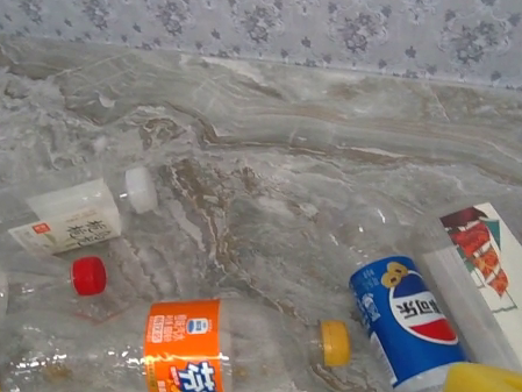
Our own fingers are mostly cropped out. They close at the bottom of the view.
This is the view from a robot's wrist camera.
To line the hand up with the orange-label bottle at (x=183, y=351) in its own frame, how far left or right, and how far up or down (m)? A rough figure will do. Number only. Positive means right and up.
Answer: (-0.02, -0.13)
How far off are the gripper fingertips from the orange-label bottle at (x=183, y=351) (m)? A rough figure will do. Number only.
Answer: 0.20
